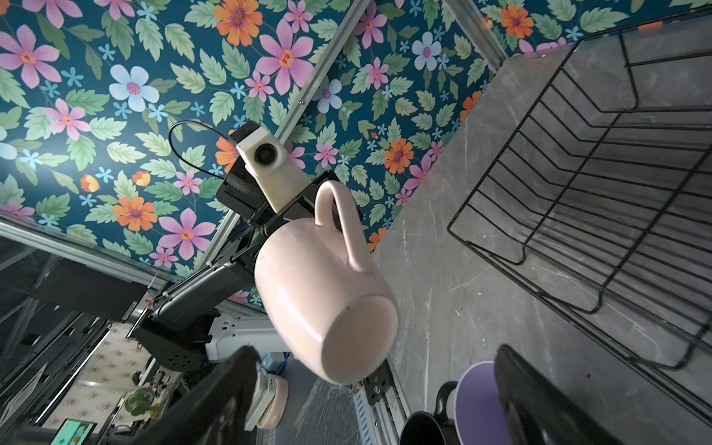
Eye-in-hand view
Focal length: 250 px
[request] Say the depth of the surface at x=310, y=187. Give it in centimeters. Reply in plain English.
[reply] Measured from the camera, the surface at x=310, y=187 is 27.8 centimeters away.
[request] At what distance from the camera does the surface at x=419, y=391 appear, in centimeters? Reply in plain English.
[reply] In this image, the depth of the surface at x=419, y=391 is roughly 43.9 centimeters.
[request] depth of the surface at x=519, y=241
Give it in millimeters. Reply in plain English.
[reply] The estimated depth of the surface at x=519, y=241 from the camera is 402 millimeters.
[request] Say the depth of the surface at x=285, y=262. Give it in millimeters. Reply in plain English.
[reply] In this image, the depth of the surface at x=285, y=262 is roughly 164 millimeters.
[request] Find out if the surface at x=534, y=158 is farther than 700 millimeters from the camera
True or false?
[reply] false
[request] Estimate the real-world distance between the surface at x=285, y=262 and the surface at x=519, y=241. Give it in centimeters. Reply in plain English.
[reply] The distance separating the surface at x=285, y=262 and the surface at x=519, y=241 is roughly 37.7 centimeters.
